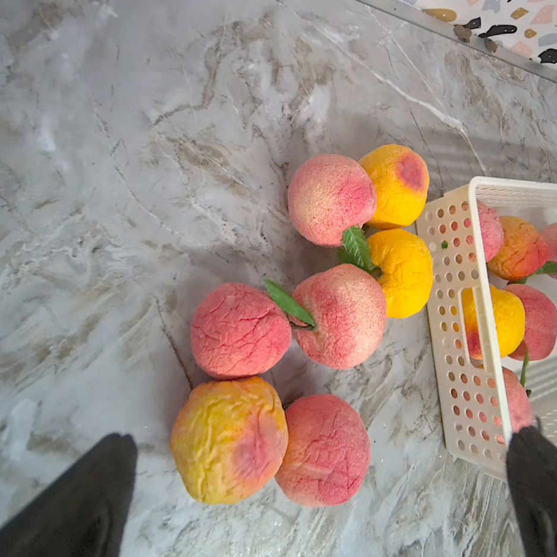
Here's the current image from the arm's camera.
Q: Would a line sliding down from the top of the photo reach the pink peach at (330, 188) before the pink-red peach at (326, 463)?
A: yes
Q: If you cropped rows off the bottom of the photo one at a time, which of the pink-red peach at (326, 463) or the pink peach at (330, 188) would disappear first?
A: the pink-red peach
